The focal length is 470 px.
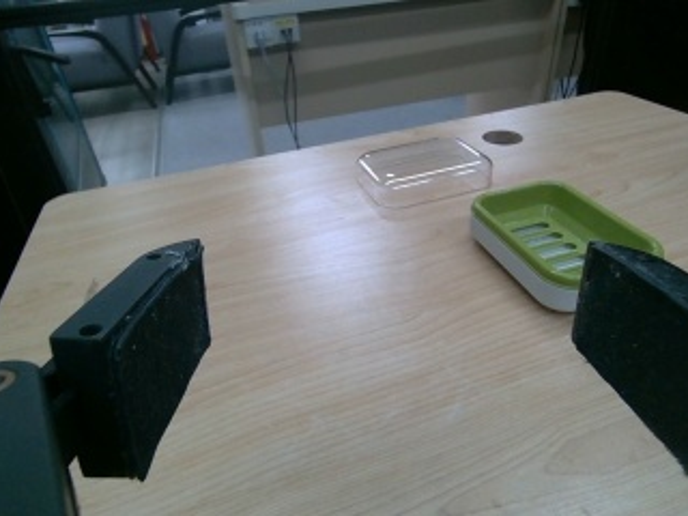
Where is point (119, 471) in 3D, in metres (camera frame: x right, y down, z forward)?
(-0.034, 0.033, 0.071)

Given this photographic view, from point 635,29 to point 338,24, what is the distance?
805 mm

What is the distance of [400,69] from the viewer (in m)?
1.541

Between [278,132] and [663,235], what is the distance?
1364mm

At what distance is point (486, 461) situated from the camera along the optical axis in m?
0.239

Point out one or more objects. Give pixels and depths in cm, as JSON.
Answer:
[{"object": "green dish", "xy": [562, 237], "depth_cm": 38.4}]

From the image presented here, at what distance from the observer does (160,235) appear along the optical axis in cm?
45.4

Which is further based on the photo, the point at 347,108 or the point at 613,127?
the point at 347,108

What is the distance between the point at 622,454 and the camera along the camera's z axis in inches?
9.28

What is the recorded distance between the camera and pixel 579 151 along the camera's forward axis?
1.744 feet

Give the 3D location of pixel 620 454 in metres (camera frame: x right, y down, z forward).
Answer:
(0.141, 0.100, 0.236)

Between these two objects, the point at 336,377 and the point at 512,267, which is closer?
the point at 336,377

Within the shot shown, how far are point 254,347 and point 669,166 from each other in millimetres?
462

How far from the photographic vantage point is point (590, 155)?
52.2 cm

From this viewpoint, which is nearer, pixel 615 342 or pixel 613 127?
pixel 615 342

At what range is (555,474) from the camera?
0.231 meters

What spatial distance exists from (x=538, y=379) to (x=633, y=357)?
0.211 meters

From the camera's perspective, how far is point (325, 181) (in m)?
0.518
